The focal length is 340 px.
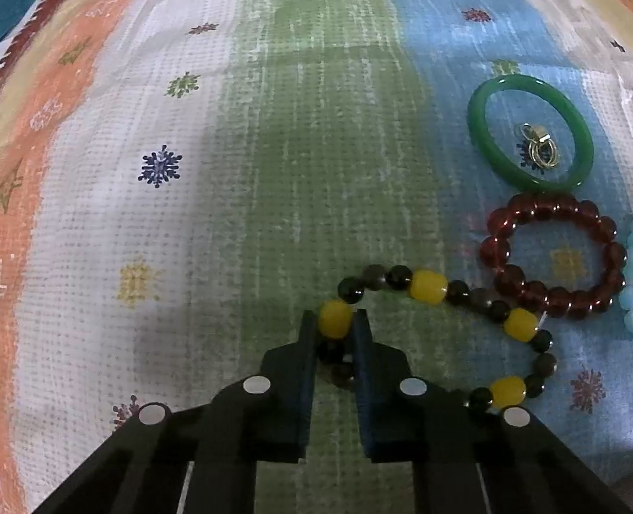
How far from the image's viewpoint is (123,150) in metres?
0.152

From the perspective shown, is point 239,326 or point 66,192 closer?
point 239,326

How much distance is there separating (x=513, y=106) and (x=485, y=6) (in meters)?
0.106

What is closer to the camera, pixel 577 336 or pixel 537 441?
pixel 537 441

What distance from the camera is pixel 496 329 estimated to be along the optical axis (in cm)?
11.6

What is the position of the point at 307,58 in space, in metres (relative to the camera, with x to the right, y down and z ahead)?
(-0.006, -0.109, 0.164)

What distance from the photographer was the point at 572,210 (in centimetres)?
12.3

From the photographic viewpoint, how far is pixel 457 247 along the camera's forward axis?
0.421ft

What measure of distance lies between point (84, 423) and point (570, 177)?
256mm

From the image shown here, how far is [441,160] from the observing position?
0.141 metres

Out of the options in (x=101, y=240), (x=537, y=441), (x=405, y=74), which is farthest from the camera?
(x=405, y=74)

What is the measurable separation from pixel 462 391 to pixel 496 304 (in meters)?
0.036

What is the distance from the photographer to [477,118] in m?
0.144

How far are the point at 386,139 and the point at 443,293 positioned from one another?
0.074m

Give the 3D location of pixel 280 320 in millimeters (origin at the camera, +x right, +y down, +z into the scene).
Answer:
(-13, 23, 122)

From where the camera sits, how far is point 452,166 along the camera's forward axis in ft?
0.460

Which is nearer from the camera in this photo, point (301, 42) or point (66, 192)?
point (66, 192)

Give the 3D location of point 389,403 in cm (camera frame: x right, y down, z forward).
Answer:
(1.7, 3.6, 7.5)

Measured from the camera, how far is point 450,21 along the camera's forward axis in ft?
0.550

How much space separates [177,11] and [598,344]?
33.4 cm

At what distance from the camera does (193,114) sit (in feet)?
0.515

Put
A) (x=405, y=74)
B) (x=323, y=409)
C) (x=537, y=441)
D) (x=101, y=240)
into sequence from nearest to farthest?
(x=537, y=441)
(x=323, y=409)
(x=101, y=240)
(x=405, y=74)

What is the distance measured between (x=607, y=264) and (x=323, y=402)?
14.3cm
